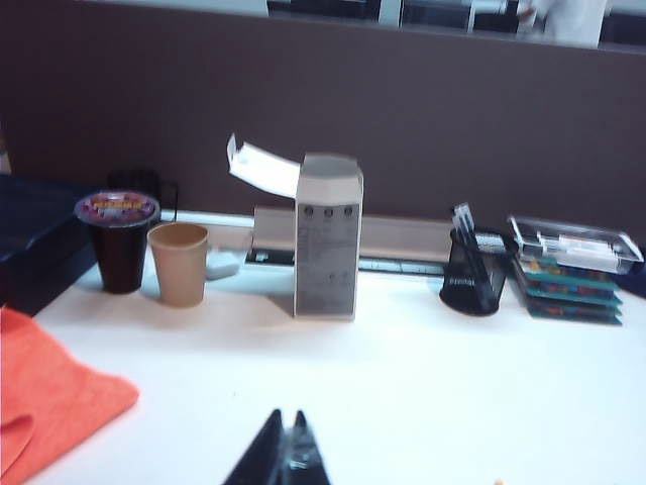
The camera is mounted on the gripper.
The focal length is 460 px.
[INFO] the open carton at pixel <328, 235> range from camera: 53.9 centimeters.
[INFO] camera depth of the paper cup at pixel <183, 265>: 56.3 centimeters.
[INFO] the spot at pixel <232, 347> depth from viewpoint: 53.3 centimeters.
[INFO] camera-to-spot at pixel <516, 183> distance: 78.6 centimeters.
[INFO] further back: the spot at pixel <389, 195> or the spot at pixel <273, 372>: The spot at pixel <389, 195>.
